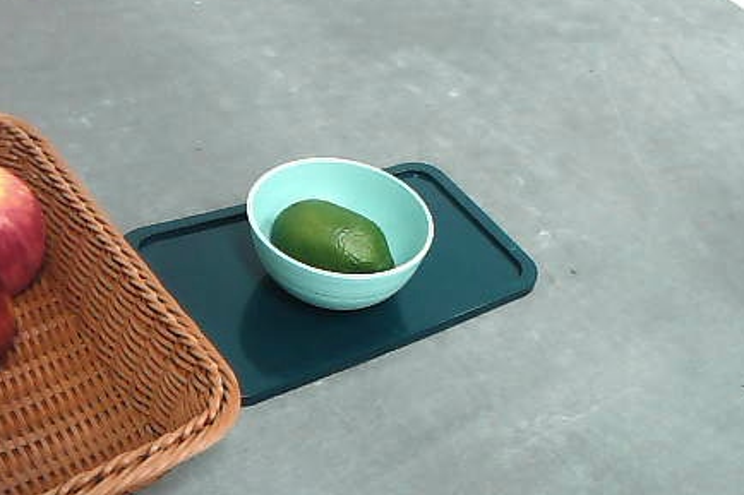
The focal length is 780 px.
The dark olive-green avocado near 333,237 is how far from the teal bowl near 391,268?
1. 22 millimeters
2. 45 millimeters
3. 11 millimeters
2
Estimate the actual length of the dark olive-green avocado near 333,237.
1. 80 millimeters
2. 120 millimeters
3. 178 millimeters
1
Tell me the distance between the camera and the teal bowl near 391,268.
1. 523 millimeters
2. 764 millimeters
1
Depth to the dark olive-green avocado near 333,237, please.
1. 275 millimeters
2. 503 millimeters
2
